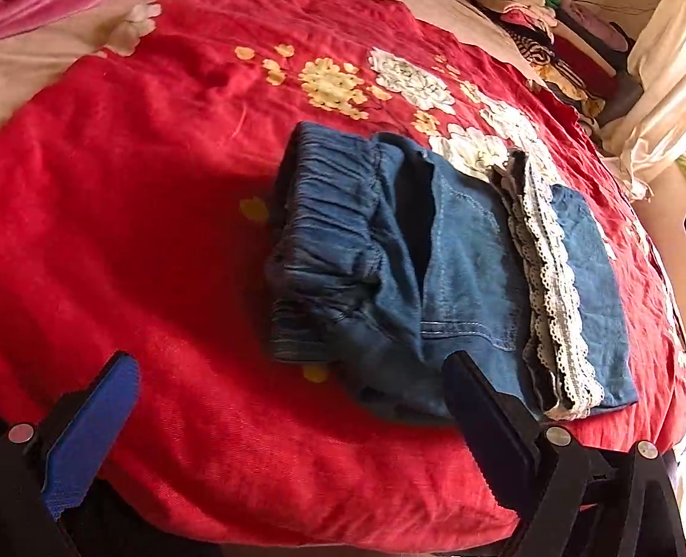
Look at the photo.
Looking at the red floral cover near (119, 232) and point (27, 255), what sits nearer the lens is point (27, 255).
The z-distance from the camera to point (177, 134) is 189 millimetres.
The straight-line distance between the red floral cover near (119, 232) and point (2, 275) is 60 millimetres.
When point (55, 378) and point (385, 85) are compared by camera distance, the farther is point (385, 85).
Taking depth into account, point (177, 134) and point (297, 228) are 116 millimetres apart.
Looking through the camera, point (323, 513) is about 142 millimetres away.
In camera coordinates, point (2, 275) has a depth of 109 millimetres.
